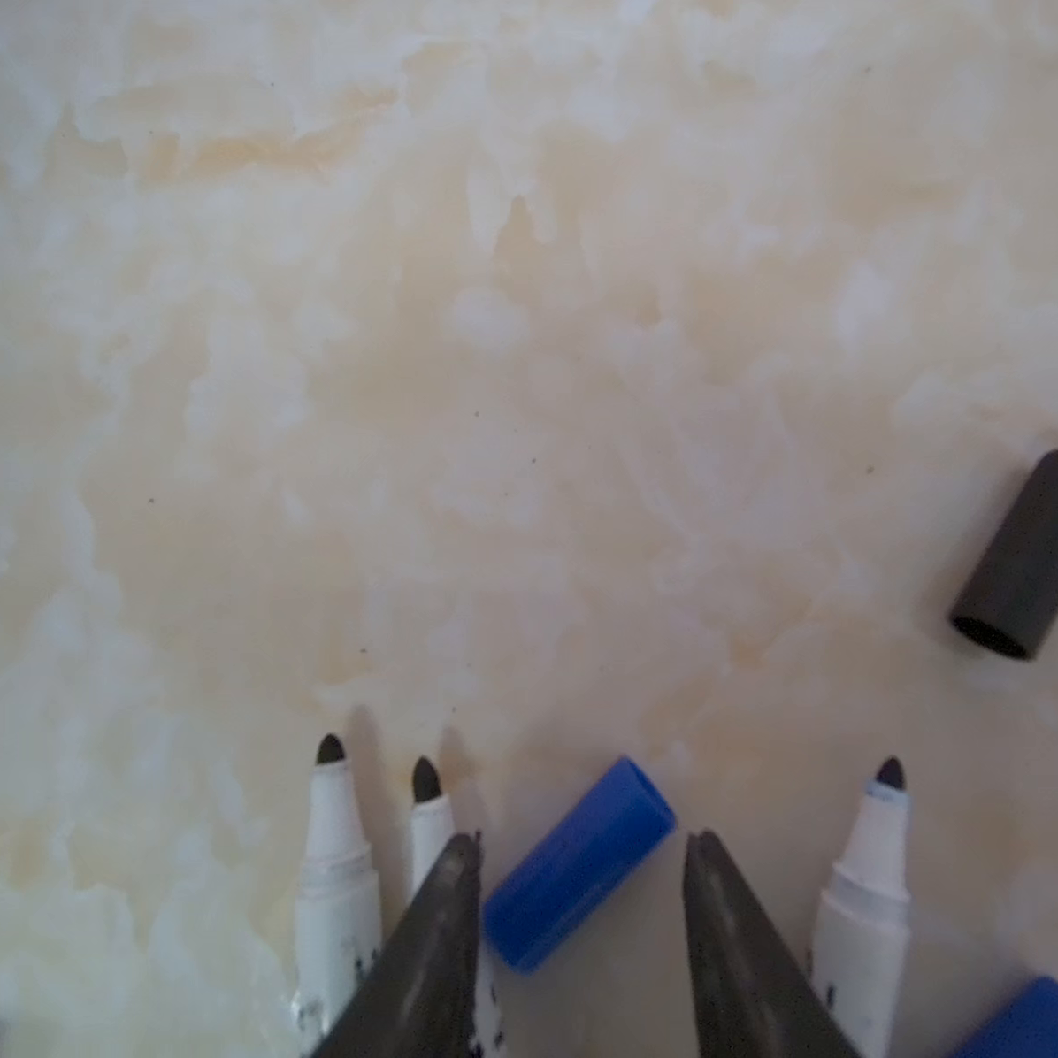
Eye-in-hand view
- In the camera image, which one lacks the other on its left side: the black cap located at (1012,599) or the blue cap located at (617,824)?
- The blue cap.
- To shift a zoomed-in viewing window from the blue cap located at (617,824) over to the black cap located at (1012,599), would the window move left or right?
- Right.
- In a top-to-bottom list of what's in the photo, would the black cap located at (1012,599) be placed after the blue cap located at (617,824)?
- No.
